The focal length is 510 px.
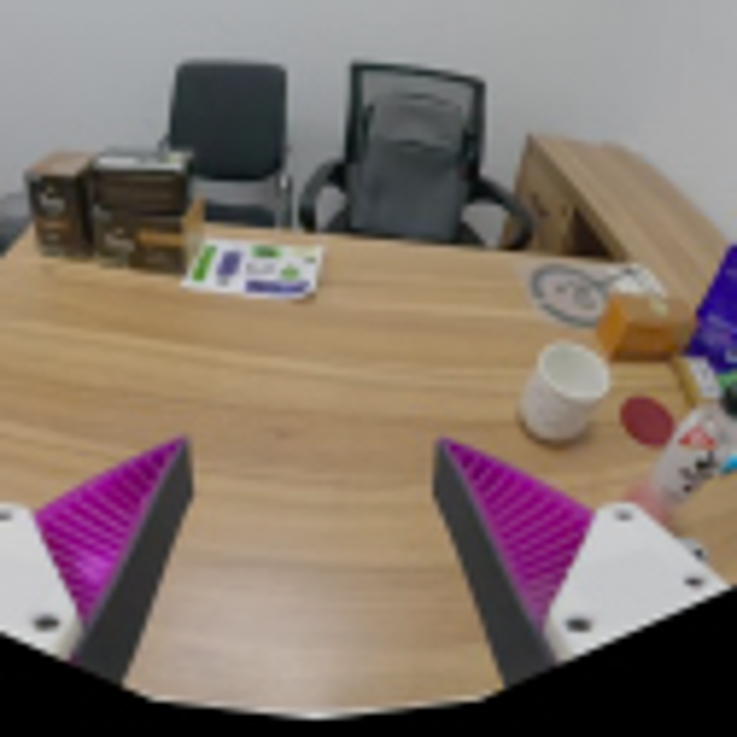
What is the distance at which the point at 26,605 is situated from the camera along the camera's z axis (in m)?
0.067

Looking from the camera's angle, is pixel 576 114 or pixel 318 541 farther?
pixel 576 114

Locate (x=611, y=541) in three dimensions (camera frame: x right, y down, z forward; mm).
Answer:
(53, 41, 99)

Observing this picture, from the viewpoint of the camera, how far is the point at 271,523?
0.465 m

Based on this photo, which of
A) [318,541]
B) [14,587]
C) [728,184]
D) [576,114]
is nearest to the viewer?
[14,587]

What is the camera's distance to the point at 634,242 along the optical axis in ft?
3.207

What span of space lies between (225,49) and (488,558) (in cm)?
183.0

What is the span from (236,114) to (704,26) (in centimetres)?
152.3

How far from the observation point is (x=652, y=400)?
0.642 meters

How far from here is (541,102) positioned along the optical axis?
1656 millimetres

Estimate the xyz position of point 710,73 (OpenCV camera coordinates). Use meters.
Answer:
(1.040, -0.765, 1.043)

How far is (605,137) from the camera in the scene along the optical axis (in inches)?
65.92

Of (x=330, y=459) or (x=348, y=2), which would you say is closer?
(x=330, y=459)

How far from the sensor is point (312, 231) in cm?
124.7

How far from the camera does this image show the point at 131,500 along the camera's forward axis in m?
0.123

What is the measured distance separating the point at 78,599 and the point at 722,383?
82.8cm

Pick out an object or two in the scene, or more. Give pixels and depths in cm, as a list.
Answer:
- long wooden table (219, 394): 56.5 cm
- low wooden sideboard (628, 201): 114.5 cm

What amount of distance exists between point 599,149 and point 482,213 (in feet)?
1.955
